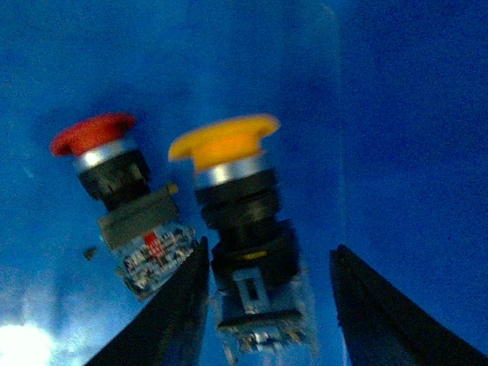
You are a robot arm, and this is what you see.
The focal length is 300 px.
Q: If this photo were mirrored by mistake, on which side of the red button at pixel (115, 191) would the yellow button at pixel (232, 214) appear, right or left?
A: Left.
Q: Would it be wrong to deny that the red button at pixel (115, 191) is to the left of the yellow button at pixel (232, 214), from the camera's perspective?
A: Yes.
